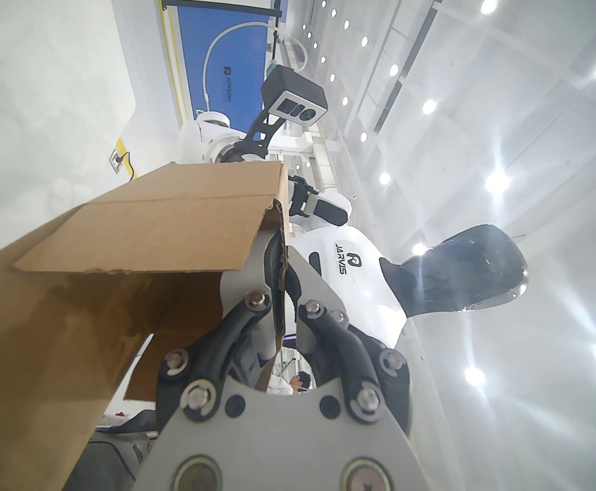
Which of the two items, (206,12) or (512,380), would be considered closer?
(206,12)

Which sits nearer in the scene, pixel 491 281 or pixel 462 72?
pixel 491 281

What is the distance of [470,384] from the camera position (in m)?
3.22

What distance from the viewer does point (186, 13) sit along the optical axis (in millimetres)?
2047

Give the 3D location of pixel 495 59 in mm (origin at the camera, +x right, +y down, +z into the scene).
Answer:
(3030, -2739, 2825)

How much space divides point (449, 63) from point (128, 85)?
5.08 metres

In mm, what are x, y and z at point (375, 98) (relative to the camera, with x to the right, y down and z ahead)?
(2044, -3414, 4868)

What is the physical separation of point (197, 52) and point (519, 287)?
328.8cm

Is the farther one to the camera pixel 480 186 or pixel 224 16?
pixel 480 186

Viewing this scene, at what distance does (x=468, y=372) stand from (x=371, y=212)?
343.6 centimetres

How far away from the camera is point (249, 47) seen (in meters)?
2.30

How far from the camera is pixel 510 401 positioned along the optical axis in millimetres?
2702

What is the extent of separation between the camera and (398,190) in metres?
4.58

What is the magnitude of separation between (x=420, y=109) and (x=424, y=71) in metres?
0.68

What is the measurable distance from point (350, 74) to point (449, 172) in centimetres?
367.3

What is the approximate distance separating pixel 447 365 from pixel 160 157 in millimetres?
5131

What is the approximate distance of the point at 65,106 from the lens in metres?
0.33

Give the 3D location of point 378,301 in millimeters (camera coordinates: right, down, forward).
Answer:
(185, 102, 435)

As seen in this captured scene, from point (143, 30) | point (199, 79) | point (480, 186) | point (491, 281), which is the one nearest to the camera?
point (491, 281)

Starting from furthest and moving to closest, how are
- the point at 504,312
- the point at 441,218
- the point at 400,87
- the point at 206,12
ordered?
the point at 400,87
the point at 441,218
the point at 504,312
the point at 206,12

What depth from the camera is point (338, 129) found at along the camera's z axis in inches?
242.05

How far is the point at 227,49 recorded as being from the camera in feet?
7.60

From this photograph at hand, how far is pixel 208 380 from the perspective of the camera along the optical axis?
63mm
